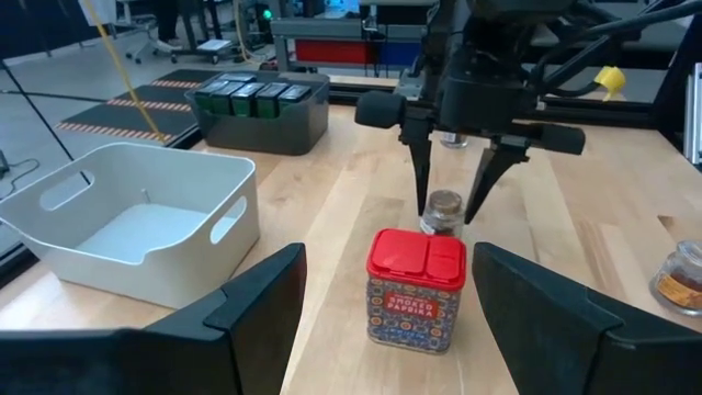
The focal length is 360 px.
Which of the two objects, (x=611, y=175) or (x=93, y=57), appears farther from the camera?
(x=93, y=57)

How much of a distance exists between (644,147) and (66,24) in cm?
652.2

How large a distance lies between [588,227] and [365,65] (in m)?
2.058

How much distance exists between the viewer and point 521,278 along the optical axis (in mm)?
80

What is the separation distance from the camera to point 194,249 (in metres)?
0.273

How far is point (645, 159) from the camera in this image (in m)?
0.498

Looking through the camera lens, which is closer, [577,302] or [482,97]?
[577,302]

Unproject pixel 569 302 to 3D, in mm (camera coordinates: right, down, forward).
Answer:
(41, 19, 67)

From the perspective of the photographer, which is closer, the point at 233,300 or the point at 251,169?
the point at 233,300

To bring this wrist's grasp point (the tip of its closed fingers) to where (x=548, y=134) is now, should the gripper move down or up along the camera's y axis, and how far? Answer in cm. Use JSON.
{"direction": "up", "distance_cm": 7.2}

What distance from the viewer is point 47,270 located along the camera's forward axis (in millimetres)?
348

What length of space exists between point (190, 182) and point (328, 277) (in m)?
0.191

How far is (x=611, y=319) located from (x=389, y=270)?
6.94 inches

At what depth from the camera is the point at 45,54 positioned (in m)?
4.626

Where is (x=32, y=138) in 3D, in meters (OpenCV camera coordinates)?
(-2.466, -0.477, 2.693)

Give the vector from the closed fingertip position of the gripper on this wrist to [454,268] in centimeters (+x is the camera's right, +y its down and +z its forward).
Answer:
(5.6, 2.5, 12.2)

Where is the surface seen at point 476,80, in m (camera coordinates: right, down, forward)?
(0.083, -0.082, 0.241)

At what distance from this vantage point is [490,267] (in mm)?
94

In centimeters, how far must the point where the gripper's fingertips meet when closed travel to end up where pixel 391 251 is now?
13.8

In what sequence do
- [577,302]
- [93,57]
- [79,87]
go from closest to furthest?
[577,302], [79,87], [93,57]

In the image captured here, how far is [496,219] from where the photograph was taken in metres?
0.398

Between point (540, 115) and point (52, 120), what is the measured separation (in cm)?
377.4

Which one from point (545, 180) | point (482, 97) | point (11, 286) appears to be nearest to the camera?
point (482, 97)

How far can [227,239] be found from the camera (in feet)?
1.035

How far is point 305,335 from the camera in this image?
28.5 cm

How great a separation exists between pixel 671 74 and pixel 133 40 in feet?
20.936

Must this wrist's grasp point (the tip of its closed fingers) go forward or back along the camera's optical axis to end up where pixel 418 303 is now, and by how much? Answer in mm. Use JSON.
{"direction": "forward", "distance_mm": 132}
